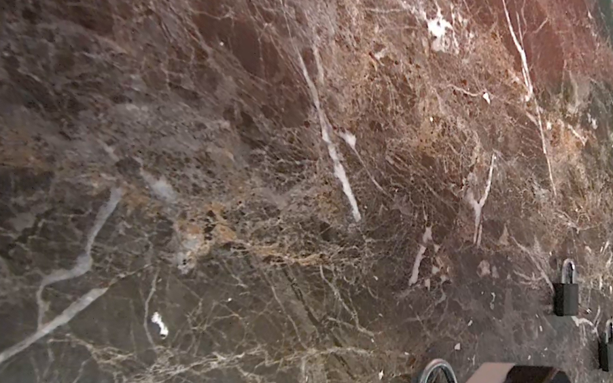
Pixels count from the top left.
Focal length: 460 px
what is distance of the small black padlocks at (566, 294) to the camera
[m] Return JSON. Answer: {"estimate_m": 0.367}
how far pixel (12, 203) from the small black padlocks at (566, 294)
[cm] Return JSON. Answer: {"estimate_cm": 38.5}
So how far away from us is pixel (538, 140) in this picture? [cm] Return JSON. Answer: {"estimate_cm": 37.6}
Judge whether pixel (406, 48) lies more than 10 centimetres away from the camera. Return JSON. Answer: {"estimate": true}
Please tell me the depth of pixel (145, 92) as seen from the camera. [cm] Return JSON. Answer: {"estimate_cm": 20.3}
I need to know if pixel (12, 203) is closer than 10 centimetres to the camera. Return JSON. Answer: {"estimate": false}
